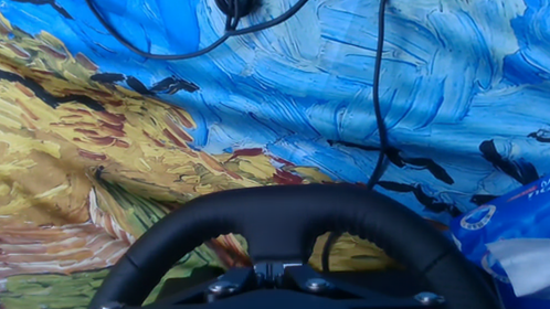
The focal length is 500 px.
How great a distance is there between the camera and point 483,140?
357 mm

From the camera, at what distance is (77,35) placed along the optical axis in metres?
0.410

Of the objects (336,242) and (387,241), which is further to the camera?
(336,242)

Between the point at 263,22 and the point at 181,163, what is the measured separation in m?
0.145

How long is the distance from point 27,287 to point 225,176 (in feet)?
0.908

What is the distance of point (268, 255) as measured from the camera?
0.317 meters

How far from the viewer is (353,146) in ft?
1.270

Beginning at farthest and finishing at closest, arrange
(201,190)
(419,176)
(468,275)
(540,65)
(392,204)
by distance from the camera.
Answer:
(201,190)
(419,176)
(540,65)
(392,204)
(468,275)

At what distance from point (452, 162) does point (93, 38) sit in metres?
0.301

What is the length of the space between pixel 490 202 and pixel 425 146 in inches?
2.48

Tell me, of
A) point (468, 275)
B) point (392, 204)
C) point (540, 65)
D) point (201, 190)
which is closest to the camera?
point (468, 275)

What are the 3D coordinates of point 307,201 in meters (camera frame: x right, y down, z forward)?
(0.020, 0.029, 0.311)

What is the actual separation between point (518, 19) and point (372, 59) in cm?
9.7

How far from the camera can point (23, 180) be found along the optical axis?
0.481 meters

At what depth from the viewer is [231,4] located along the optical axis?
0.354m

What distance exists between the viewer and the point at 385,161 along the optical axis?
0.386 meters

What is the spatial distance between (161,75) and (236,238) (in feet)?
0.521

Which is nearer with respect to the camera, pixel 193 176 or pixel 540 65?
pixel 540 65

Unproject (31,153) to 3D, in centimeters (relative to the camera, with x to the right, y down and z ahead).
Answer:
(-22.7, -0.1, 46.8)

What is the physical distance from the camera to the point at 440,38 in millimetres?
340

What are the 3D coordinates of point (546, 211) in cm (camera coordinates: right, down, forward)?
(17.8, 3.7, 32.9)

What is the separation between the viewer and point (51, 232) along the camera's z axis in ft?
1.643

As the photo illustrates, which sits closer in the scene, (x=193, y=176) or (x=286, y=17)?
(x=286, y=17)
